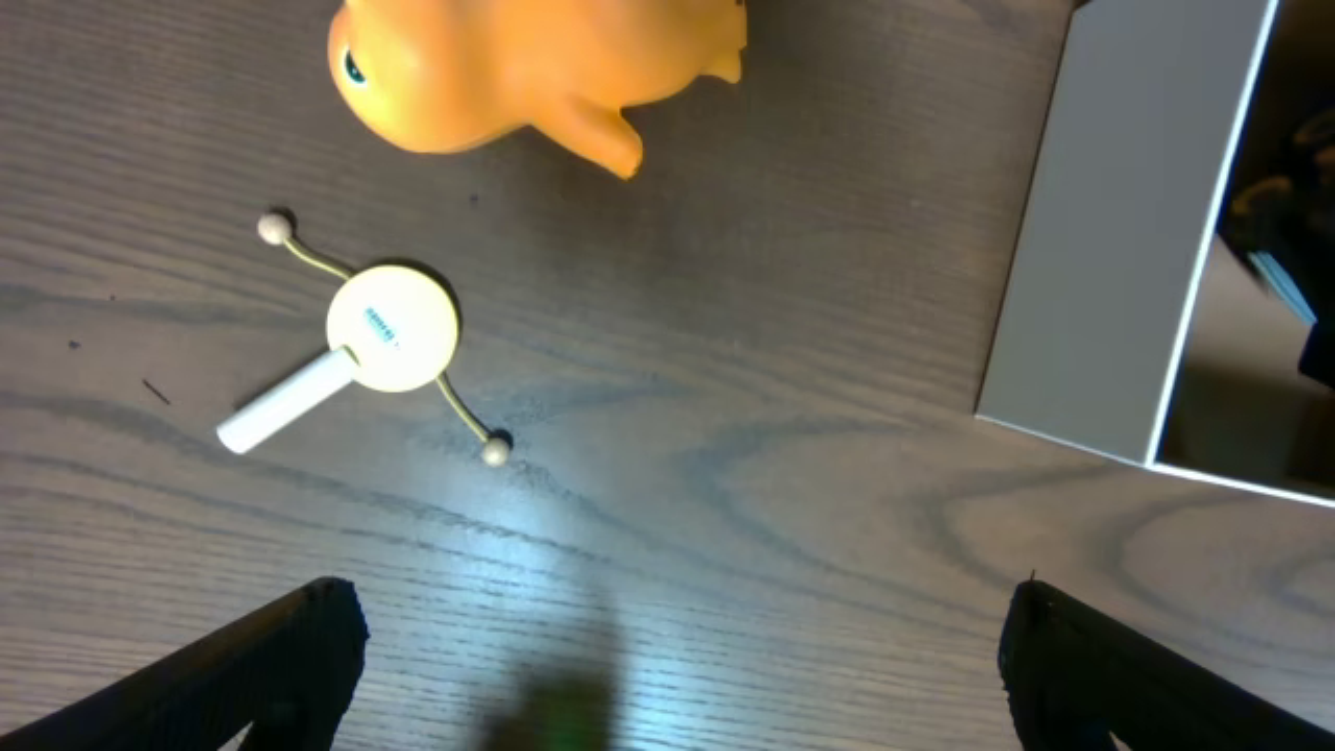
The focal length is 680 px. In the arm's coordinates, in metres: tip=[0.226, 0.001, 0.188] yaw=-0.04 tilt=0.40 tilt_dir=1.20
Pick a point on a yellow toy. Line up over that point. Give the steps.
Yellow toy: at (455, 71)
Going straight down, the gripper lands at: (607, 416)
Gap right in the image ~ -0.050 m
Gap up in the image ~ 0.119 m
Image right, in the arm's axes = (cos(yaw), sin(yaw)) = (cos(-0.04), sin(-0.04)) = (0.999, -0.040)
Image up, in the arm's axes = (-sin(yaw), cos(yaw)) = (0.040, 0.999)
Move = gap right * image right + gap up * image up = -0.050 * (0.999, -0.040) + 0.119 * (0.040, 0.999) = (-0.045, 0.121) m
New position = tip + move = (0.226, 0.001) + (-0.045, 0.121) = (0.181, 0.122) m
Length of the move = sqrt((-0.045)**2 + 0.121**2) = 0.129 m
Lined up to begin with (within 0.02 m)? 0.129 >= 0.02, so no
